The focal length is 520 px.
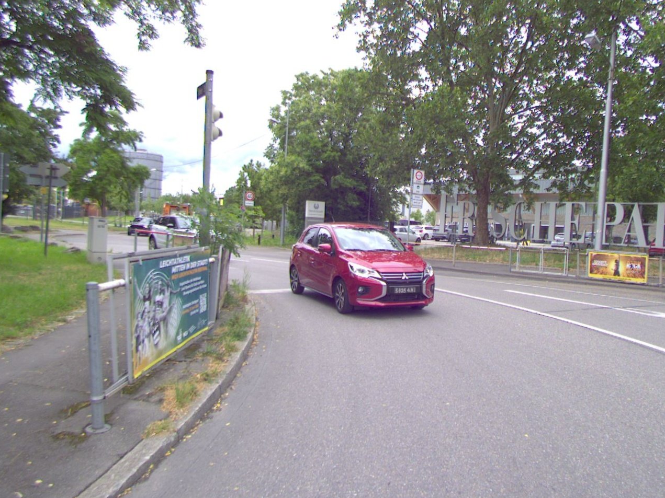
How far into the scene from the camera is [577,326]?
25.2ft

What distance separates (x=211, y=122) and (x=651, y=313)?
807 centimetres

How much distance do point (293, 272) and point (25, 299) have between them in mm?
5214

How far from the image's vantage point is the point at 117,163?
6046cm

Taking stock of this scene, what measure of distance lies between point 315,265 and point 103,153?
5346 centimetres

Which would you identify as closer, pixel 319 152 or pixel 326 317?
pixel 326 317

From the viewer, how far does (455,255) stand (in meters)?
25.0

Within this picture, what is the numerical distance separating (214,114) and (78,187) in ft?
181

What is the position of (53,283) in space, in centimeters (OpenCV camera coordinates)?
(-443, 53, 851)

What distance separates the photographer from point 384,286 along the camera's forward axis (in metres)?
8.16

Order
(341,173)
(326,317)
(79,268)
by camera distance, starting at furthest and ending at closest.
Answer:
(341,173) → (79,268) → (326,317)

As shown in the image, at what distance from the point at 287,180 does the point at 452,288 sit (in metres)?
25.7

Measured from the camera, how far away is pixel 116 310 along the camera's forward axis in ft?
12.8

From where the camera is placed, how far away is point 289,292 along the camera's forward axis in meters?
10.7

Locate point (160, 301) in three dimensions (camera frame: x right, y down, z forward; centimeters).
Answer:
(-146, 43, 451)

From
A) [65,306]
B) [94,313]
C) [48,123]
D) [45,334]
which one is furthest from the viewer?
[48,123]

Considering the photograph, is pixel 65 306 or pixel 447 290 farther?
pixel 447 290

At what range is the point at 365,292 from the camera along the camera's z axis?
824 cm

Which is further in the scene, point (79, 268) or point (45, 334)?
point (79, 268)

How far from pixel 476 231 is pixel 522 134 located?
5727 mm

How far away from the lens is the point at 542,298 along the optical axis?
10.5 metres

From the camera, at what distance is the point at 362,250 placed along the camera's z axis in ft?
28.9

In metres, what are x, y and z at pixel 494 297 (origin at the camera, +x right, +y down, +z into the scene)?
(3.34, 0.96, 10.57)
